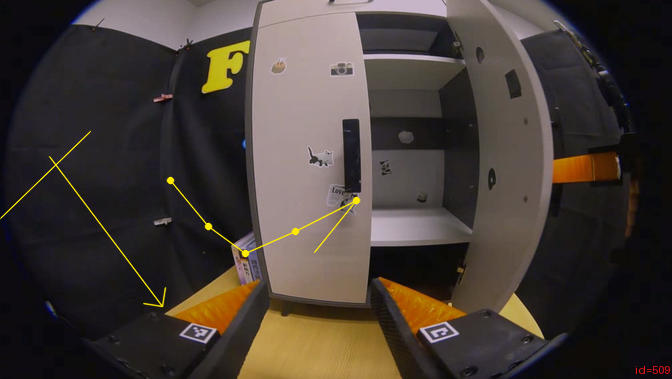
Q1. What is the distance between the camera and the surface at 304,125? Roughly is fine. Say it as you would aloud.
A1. forty-one centimetres

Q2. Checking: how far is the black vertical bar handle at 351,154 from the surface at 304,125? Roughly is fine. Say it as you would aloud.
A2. thirteen centimetres

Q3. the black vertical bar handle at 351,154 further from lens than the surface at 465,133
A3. nope

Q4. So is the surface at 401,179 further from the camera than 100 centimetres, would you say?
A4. nope

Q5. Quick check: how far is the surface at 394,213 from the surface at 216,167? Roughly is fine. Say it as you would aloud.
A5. eighty centimetres

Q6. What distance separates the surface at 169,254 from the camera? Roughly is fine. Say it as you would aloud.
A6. eighty-four centimetres

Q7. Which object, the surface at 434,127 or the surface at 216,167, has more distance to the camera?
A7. the surface at 216,167

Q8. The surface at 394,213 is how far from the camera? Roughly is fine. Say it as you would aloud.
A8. sixty-four centimetres

